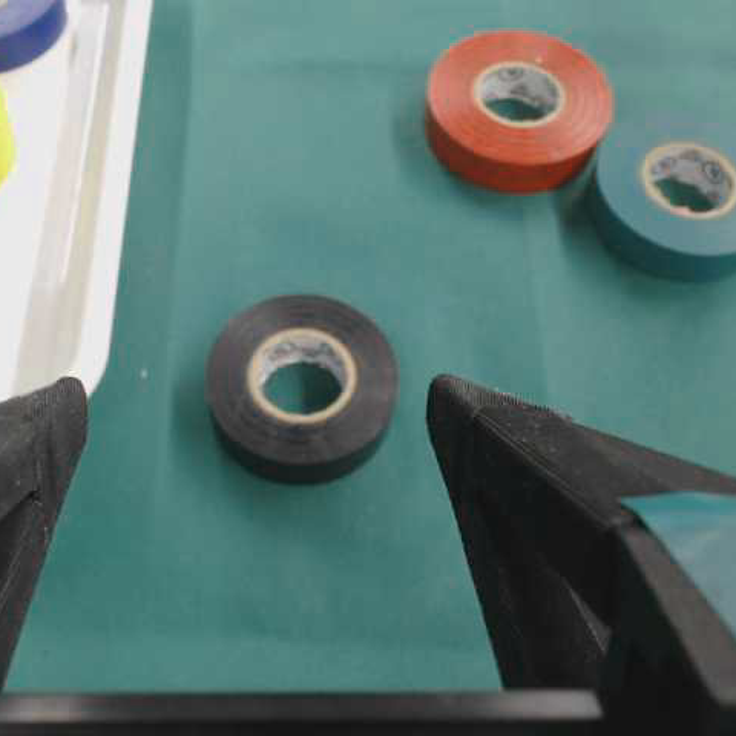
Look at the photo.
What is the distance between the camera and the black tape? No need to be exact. The camera sees the black tape at a depth of 322 mm.
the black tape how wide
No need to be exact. The black tape is roughly 65 mm across.
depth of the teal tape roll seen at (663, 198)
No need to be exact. The camera depth at the teal tape roll seen at (663, 198) is 370 mm.
